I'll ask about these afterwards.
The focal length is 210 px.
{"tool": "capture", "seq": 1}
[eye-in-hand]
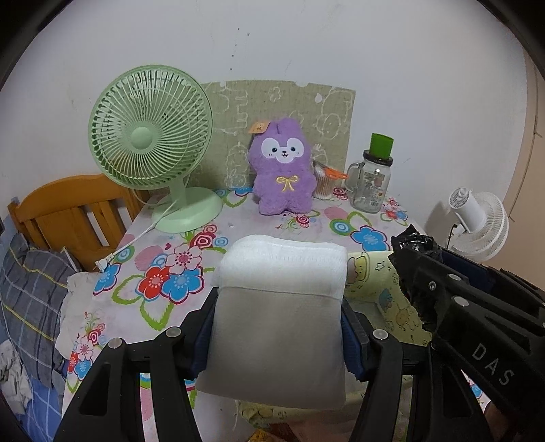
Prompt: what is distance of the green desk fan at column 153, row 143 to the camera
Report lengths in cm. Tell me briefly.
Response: 24.5 cm, roughly.

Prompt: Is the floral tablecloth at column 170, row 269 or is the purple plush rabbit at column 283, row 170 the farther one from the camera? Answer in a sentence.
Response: My answer is the purple plush rabbit.

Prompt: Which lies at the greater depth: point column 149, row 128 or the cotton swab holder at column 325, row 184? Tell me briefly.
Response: The cotton swab holder at column 325, row 184, I'd say.

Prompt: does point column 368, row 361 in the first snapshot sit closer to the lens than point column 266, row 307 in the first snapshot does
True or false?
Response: True

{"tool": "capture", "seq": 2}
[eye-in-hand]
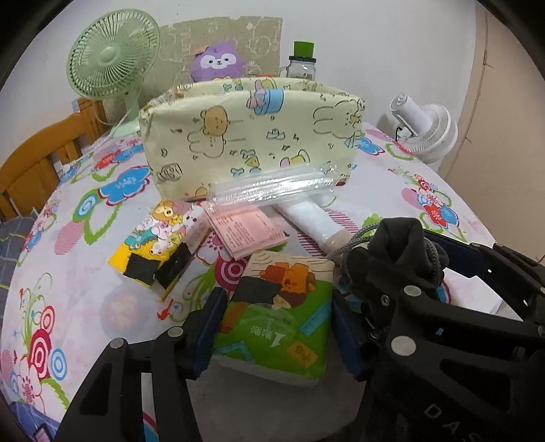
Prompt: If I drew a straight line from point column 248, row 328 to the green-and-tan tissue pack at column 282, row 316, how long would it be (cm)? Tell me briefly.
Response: Roughly 1.7 cm in a straight line.

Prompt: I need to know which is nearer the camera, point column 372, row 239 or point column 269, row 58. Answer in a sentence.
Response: That's point column 372, row 239.

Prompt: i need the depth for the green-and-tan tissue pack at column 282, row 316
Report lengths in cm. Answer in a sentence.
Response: The camera is 9.4 cm from the green-and-tan tissue pack at column 282, row 316.

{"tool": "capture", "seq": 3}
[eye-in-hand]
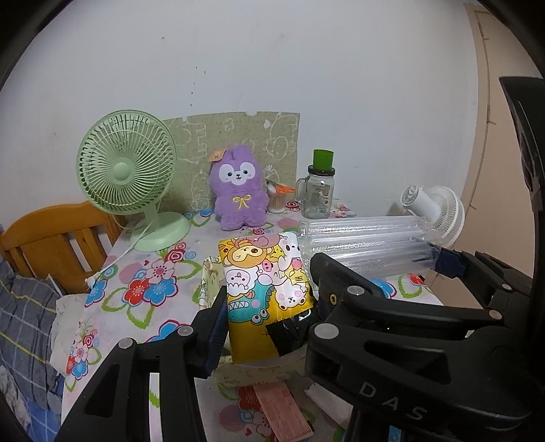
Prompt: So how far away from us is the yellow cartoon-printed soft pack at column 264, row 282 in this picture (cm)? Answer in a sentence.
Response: The yellow cartoon-printed soft pack at column 264, row 282 sits about 10.7 cm away.

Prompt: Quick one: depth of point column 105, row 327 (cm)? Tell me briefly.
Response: 25.0 cm, roughly.

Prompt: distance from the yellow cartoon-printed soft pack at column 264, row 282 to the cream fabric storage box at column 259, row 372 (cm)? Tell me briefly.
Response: About 13.3 cm.

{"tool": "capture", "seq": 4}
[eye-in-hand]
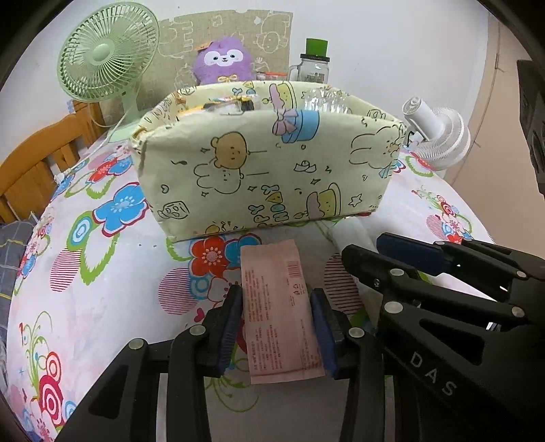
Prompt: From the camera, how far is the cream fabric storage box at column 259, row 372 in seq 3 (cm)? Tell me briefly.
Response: Somewhere near 17.8 cm.

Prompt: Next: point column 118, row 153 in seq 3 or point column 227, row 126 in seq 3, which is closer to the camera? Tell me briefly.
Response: Going with point column 118, row 153 in seq 3.

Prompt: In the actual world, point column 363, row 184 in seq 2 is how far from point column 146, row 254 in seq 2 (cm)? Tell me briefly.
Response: Straight line: 23.0 cm.

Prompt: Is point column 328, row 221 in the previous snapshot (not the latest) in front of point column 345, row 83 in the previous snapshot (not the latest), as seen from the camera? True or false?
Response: True

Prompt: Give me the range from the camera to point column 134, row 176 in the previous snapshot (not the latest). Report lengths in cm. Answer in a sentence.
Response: It's 30.5 cm away.

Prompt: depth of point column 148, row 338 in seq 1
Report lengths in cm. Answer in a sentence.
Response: I'd say 22.2 cm.

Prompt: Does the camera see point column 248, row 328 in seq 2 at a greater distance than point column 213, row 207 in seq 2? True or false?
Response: False

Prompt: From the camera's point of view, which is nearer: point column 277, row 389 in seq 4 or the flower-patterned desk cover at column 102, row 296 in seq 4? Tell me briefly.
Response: point column 277, row 389 in seq 4

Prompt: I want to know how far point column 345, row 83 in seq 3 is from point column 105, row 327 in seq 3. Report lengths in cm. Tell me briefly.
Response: Around 85.1 cm, point to point.

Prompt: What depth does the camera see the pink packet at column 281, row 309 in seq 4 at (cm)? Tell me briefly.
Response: About 11.1 cm.

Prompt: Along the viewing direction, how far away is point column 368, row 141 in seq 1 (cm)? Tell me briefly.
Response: Approximately 49.1 cm.

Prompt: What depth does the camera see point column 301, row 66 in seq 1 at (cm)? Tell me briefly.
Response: Close to 36.0 cm.

